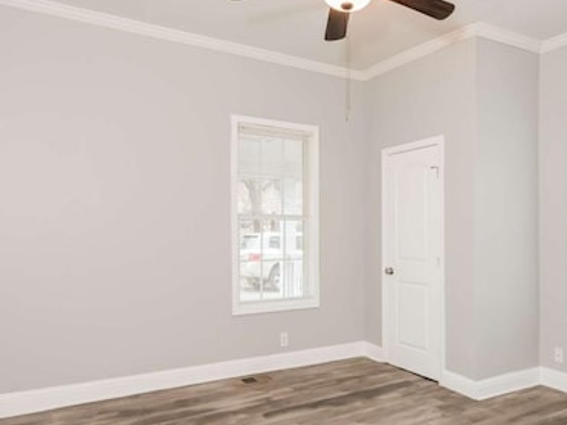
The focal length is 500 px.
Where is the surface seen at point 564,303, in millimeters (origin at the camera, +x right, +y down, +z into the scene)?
(2335, 757, 3872)

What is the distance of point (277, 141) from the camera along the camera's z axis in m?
4.89

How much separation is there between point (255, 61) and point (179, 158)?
1172 millimetres

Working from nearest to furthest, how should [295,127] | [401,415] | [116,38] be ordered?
[401,415] → [116,38] → [295,127]

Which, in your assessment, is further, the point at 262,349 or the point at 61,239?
the point at 262,349

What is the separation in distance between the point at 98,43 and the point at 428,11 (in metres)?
2.59

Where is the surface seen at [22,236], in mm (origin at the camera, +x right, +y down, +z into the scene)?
(-1846, 170, 3804)

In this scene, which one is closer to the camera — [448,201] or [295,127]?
[448,201]

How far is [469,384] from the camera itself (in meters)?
3.79

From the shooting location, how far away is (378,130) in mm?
5003

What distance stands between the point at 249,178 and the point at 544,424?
3.14 metres

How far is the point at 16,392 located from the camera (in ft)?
12.3

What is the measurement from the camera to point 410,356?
14.8 feet

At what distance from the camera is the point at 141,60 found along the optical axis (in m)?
4.19

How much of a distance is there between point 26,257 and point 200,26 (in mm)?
2210

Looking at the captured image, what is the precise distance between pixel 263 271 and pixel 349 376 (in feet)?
4.11

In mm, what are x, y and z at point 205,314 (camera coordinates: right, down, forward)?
(-654, 878, 4394)

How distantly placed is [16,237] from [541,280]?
4.14 meters

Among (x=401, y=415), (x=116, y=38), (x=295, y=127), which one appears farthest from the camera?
(x=295, y=127)

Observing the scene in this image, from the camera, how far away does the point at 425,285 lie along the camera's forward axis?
4.36m

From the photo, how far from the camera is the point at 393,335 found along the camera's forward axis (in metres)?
4.75

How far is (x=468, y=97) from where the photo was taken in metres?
3.88

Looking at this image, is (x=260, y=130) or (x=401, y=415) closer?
(x=401, y=415)
